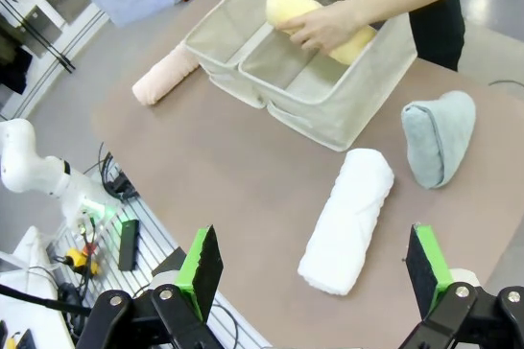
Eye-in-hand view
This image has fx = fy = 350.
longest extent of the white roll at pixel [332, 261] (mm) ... 219
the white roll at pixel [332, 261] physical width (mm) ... 78
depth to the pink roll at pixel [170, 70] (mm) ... 869
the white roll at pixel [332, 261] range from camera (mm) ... 463
